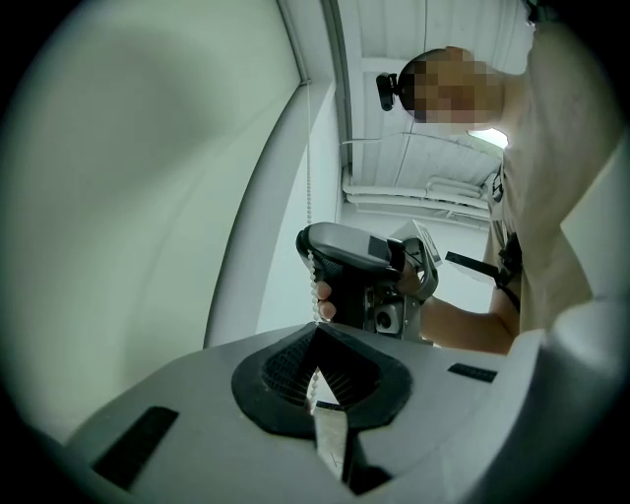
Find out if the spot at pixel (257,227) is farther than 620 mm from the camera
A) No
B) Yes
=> A
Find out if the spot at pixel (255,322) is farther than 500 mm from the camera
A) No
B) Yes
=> A
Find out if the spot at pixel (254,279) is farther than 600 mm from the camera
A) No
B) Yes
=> A
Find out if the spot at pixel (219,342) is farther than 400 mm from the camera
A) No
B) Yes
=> A
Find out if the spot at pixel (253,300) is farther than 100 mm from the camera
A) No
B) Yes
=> B
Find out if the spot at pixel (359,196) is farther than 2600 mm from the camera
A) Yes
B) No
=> B
